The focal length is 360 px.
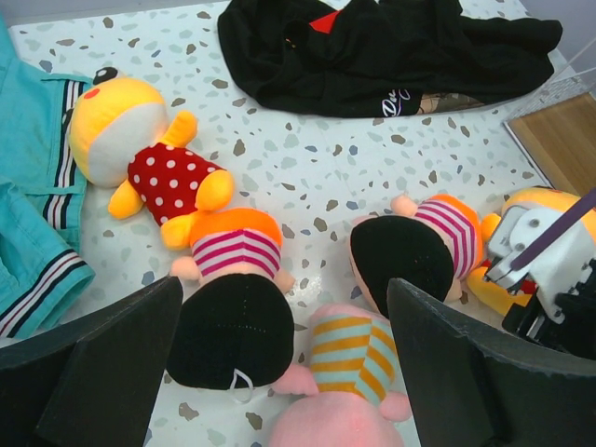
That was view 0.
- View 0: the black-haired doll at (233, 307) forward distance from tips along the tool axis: 0.063 m.
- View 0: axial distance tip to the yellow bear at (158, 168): 0.198 m.
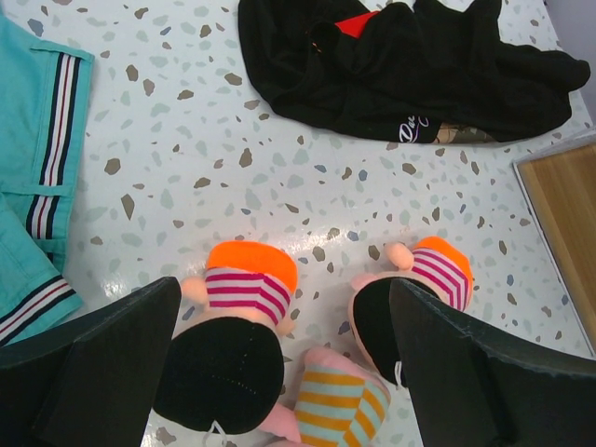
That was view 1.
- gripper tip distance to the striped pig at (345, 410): 0.219 m.
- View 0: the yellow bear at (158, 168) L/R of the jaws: Left.
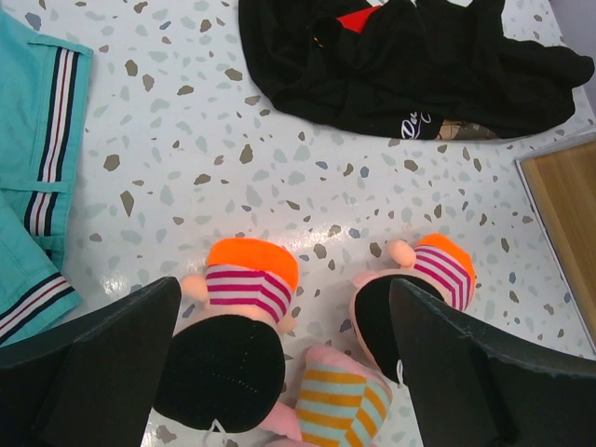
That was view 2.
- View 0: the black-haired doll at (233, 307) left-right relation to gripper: Left.
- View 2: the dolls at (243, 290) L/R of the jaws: Left.
